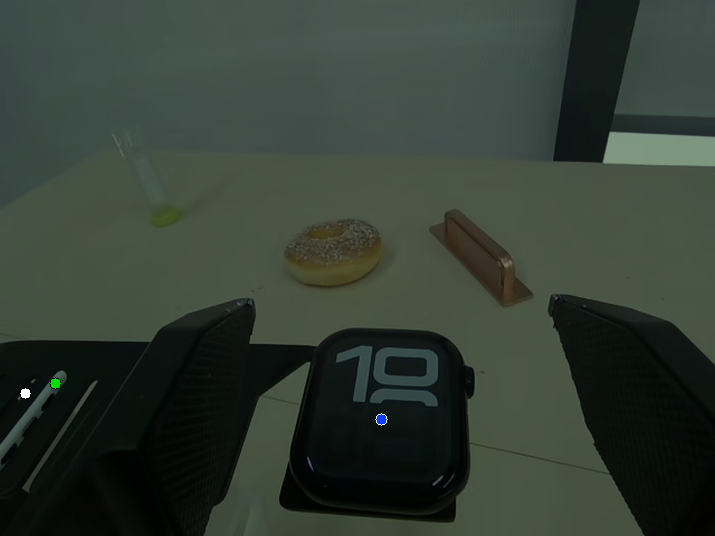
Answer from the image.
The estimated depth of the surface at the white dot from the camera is 4 inches.
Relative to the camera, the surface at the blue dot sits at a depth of 3 inches.
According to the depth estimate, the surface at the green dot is 4 inches from the camera.
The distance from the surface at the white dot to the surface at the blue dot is 4 inches.
